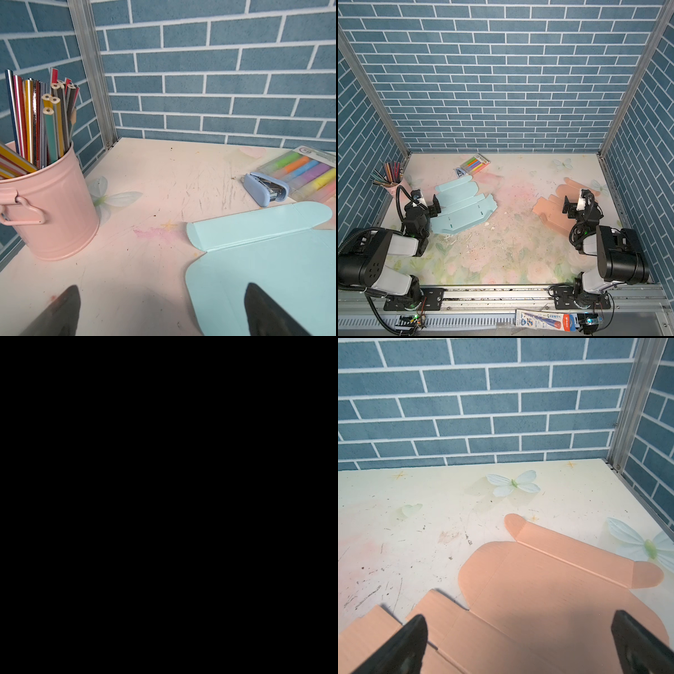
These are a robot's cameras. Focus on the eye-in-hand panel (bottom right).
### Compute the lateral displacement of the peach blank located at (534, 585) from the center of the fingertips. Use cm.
right: 2.2

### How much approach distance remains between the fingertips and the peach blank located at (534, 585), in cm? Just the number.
9.6

